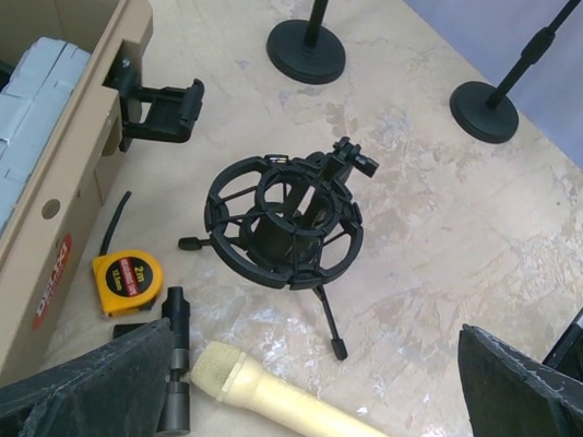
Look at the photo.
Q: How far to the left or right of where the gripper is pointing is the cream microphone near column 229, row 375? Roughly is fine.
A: left 0.08m
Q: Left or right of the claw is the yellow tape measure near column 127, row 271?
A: left
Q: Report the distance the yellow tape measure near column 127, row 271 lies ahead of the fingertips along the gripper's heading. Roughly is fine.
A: 0.19m
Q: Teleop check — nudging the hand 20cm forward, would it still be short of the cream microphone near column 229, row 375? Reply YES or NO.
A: NO
